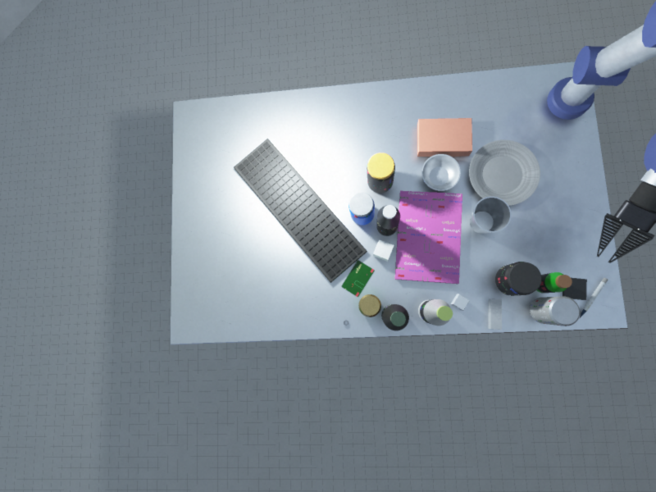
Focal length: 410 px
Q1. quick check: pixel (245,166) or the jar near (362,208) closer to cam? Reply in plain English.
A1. Of pixel (245,166) and the jar near (362,208), the one in front from the camera's view is the jar near (362,208).

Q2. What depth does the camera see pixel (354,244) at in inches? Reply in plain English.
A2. Measured from the camera, pixel (354,244) is 42.7 inches away.

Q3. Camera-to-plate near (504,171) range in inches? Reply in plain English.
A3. The distance between the camera and the plate near (504,171) comes out to 42.6 inches.

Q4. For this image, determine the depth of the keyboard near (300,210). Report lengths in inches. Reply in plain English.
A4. Looking through the camera, the keyboard near (300,210) is about 44.0 inches away.

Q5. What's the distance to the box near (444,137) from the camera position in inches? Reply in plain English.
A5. The box near (444,137) sits 42.3 inches from the camera.

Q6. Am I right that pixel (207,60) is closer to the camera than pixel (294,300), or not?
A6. No

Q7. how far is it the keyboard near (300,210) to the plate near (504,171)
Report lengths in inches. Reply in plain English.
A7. The distance from the keyboard near (300,210) to the plate near (504,171) is 21.9 inches.

